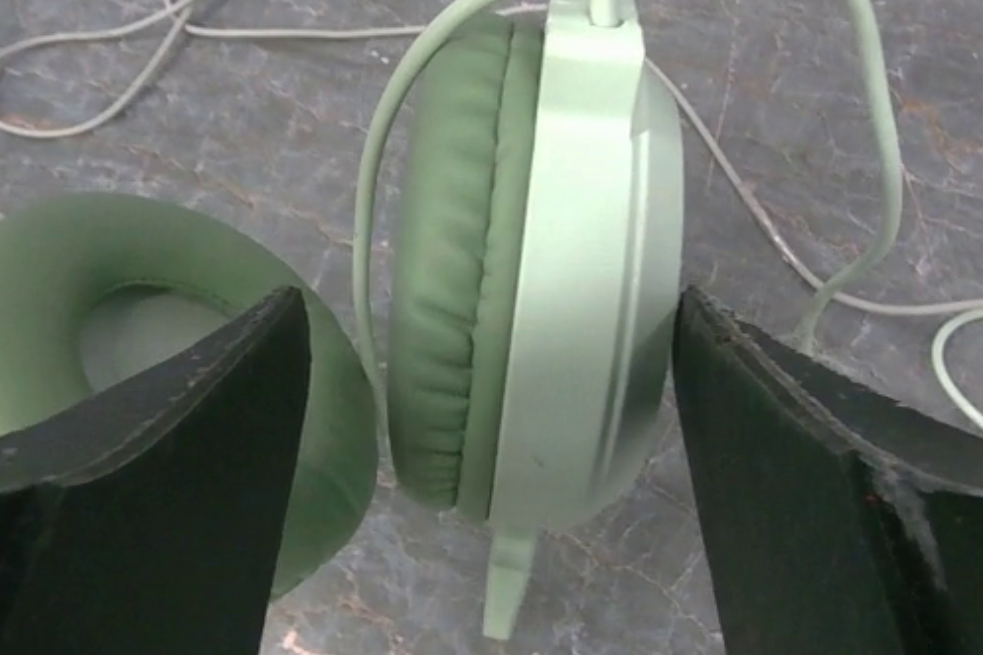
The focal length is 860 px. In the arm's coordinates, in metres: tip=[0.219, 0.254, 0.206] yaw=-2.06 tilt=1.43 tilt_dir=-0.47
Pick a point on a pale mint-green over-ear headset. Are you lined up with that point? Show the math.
Pale mint-green over-ear headset: pixel (24, 302)
Going straight down, the gripper lands at: (490, 301)
Offset right in the picture ≈ -0.088 m
Offset up in the picture ≈ 0.003 m
Picture right, in the arm's axes = (cos(yaw), sin(yaw)) = (cos(-2.06), sin(-2.06)) = (-0.470, -0.883)
Picture up, in the arm's axes = (-sin(yaw), cos(yaw)) = (0.883, -0.470)
Move = offset right * picture right + offset up * picture up = -0.088 * (-0.470, -0.883) + 0.003 * (0.883, -0.470) = (0.044, 0.076) m
Target = tip + move = (0.219, 0.254) + (0.044, 0.076) = (0.263, 0.330) m
Distance to move = sqrt(0.044^2 + 0.076^2) = 0.088 m
Lined up (within 0.02 m)? 0.088 >= 0.02, so no
